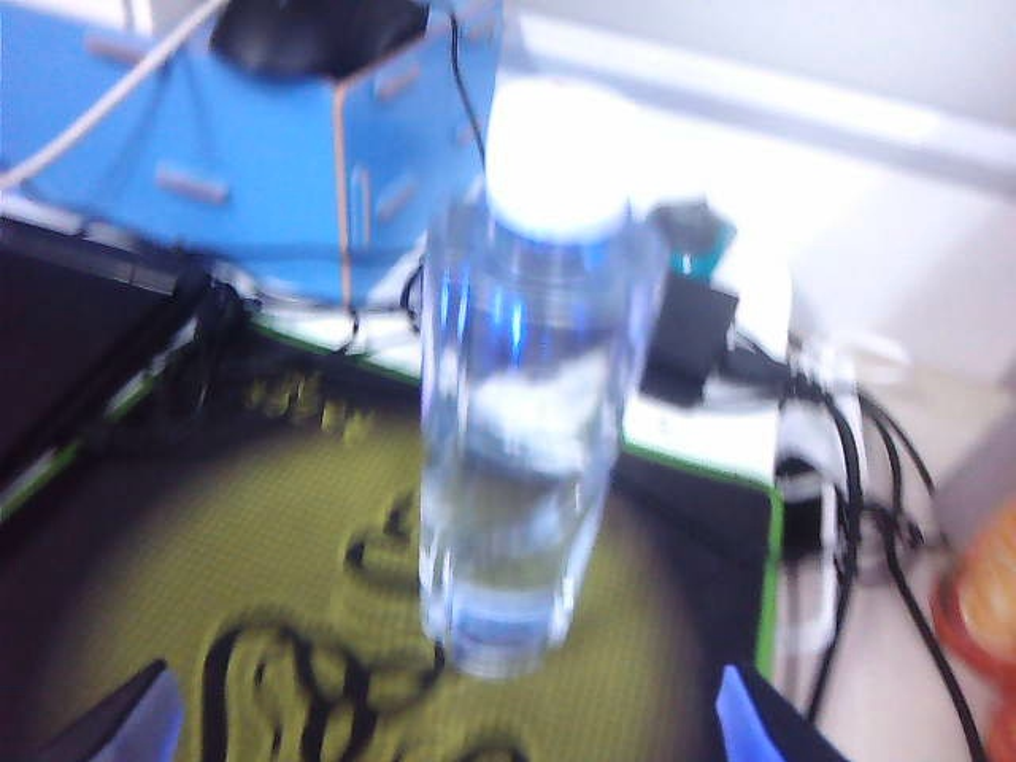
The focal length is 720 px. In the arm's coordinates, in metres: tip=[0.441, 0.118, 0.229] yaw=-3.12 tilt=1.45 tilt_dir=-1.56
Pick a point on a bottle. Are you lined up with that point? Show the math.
Bottle: at (526, 397)
Where the gripper would land, going straight down: below the picture
Gap right in the picture ~ 0.011 m
Gap up in the picture ~ 0.076 m
Picture right, in the arm's axes = (cos(yaw), sin(yaw)) = (cos(-3.12), sin(-3.12)) = (-1.000, -0.022)
Picture up, in the arm's axes = (-sin(yaw), cos(yaw)) = (0.022, -1.000)
Move = gap right * picture right + gap up * picture up = 0.011 * (-1.000, -0.022) + 0.076 * (0.022, -1.000) = (-0.009, -0.076) m
Goal = tip + move = (0.441, 0.118) + (-0.009, -0.076) = (0.432, 0.042) m
Length of the move = sqrt((-0.009)**2 + (-0.076)**2) = 0.077 m
Lined up (within 0.02 m)? 0.077 >= 0.02, so no
